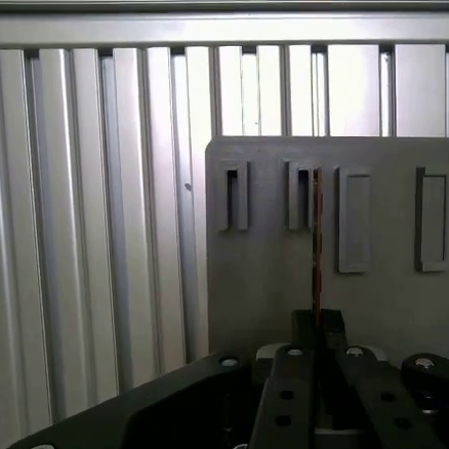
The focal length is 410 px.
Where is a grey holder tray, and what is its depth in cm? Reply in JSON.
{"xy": [424, 256], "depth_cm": 22.7}
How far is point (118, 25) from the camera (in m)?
0.223
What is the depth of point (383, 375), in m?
0.103
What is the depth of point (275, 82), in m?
0.230
